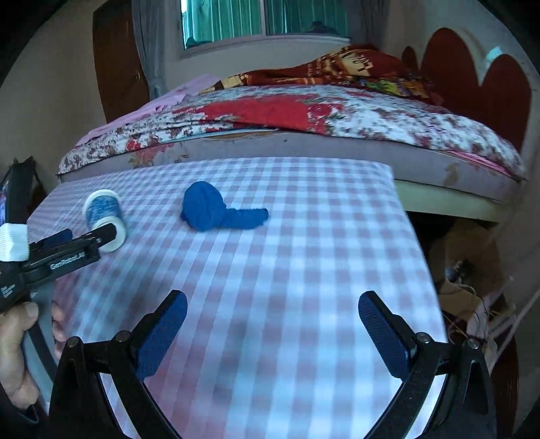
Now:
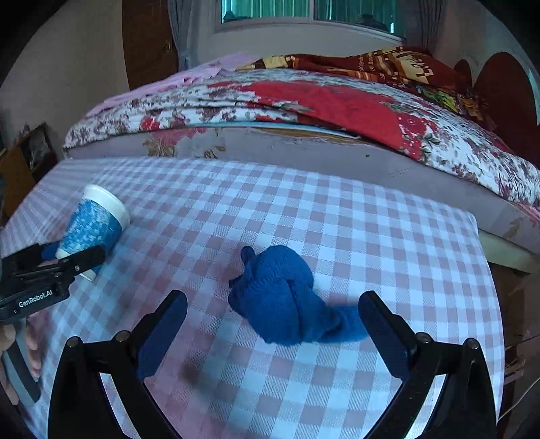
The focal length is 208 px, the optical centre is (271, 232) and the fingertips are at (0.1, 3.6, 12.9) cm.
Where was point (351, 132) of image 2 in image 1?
[271, 127]
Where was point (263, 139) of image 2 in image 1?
[213, 144]
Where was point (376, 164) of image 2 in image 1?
[293, 144]
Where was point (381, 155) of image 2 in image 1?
[295, 138]
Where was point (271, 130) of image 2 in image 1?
[217, 137]
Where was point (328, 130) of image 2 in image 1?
[256, 129]
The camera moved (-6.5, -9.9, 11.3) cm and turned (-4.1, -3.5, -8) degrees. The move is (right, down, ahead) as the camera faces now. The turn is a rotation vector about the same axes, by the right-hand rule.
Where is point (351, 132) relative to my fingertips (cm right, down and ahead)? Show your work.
In image 1: (271, 127)
Lens distortion: too large to triangulate
Depth ≈ 27.4 cm
Right of the camera ≈ 12.1 cm
Down from the camera ≈ -15.2 cm
Offset = (right, down, depth) − fingertips = (12.1, -15.2, 27.4) − (0.1, 3.6, 12.9) = (12.0, -18.8, 14.5) cm
Between the fingers? no
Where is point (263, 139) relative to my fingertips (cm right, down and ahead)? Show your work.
In image 1: (213, 144)
Lens distortion: too large to triangulate
Depth ≈ 31.0 cm
Right of the camera ≈ -1.3 cm
Down from the camera ≈ -15.0 cm
Offset = (right, down, depth) − fingertips = (-1.3, -15.0, 31.0) − (0.1, 3.6, 12.9) = (-1.4, -18.6, 18.1) cm
Between the fingers? no
